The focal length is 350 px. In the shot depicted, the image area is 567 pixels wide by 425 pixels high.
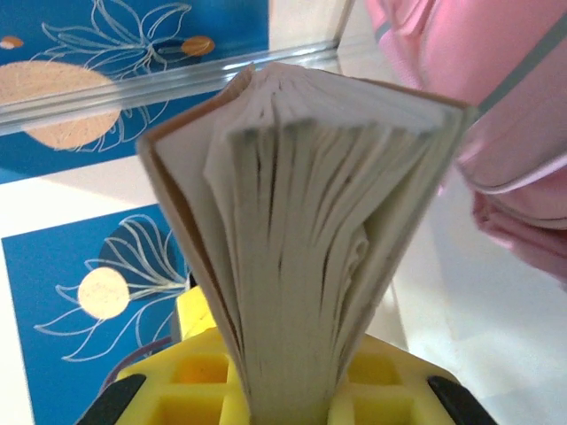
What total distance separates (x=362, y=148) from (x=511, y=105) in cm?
17.7

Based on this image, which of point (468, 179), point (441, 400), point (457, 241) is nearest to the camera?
point (441, 400)

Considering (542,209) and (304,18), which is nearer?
(542,209)

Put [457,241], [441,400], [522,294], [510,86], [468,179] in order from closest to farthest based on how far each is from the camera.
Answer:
[441,400]
[510,86]
[468,179]
[522,294]
[457,241]

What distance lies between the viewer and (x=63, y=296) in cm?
69.2

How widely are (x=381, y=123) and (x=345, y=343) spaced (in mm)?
37

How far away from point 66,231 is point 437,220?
0.687 meters

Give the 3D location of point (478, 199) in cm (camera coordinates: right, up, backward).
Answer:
(14.6, 1.0, -25.6)

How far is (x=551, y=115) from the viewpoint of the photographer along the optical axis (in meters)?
0.160

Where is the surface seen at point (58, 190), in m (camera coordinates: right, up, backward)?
(-0.457, 0.044, -0.705)

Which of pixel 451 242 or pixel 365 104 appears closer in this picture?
pixel 365 104

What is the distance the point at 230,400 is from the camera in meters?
0.056

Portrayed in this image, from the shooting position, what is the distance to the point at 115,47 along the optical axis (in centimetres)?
58.0

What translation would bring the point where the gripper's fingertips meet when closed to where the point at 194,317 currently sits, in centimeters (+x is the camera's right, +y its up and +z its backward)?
(-4.8, -2.2, -9.0)

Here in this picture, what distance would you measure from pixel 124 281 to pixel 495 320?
63.7cm

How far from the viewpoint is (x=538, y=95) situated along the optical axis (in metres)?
0.166

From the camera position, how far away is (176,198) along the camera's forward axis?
0.057 meters

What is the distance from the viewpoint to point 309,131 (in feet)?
0.166

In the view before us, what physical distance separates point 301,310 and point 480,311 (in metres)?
0.394

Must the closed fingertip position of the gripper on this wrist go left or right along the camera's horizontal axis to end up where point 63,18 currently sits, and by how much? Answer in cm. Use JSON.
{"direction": "left", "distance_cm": 31.3}

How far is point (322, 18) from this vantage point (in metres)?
0.620

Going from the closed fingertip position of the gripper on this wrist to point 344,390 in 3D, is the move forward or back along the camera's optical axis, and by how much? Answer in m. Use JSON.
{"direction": "back", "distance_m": 0.035}

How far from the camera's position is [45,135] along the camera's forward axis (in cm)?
70.7

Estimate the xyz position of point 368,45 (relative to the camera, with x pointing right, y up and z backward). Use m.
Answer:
(0.131, 0.254, -0.525)

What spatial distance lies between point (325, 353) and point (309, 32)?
0.703 m

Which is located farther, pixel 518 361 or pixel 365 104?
pixel 518 361

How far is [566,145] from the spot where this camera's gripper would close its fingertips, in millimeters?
152
